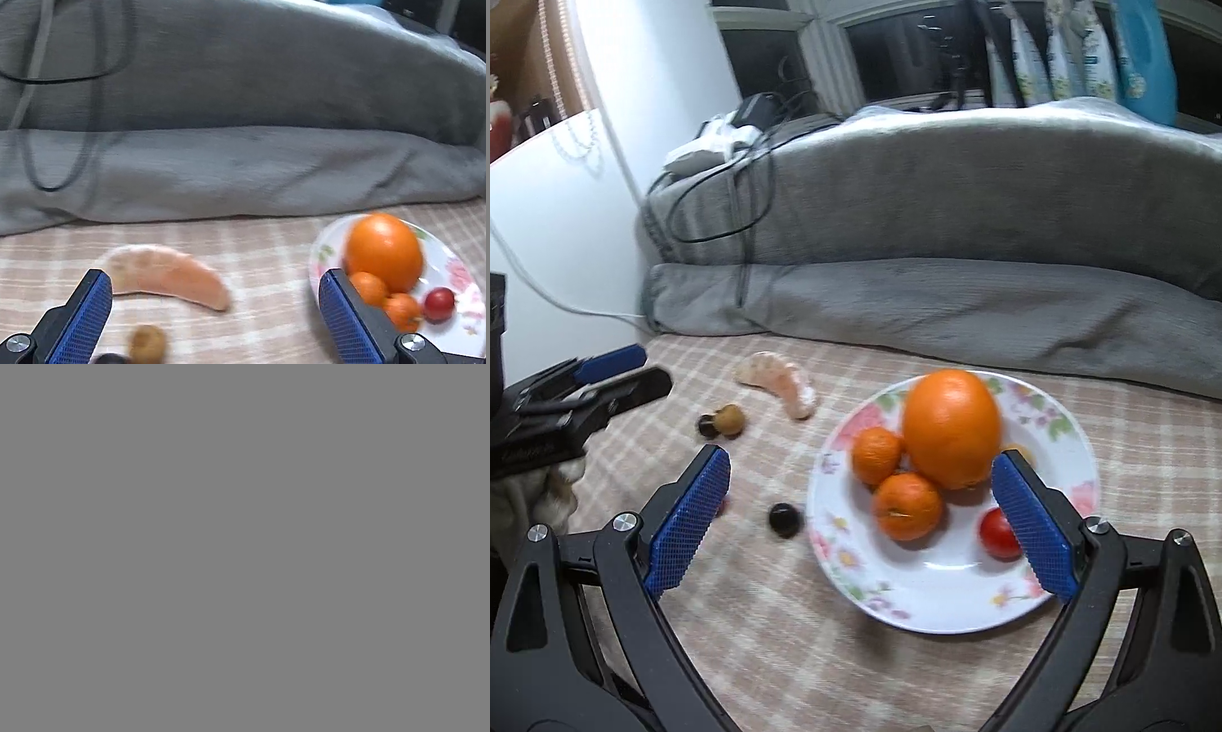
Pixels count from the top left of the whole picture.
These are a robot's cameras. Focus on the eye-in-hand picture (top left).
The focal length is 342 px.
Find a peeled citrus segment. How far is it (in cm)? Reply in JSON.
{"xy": [167, 281], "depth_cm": 24.6}
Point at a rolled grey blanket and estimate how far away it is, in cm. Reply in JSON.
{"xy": [167, 170], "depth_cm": 28.8}
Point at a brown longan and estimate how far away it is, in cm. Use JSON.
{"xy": [147, 348], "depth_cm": 18.9}
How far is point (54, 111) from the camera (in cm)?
28.1
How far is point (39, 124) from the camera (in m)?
0.28
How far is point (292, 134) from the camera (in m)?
0.34
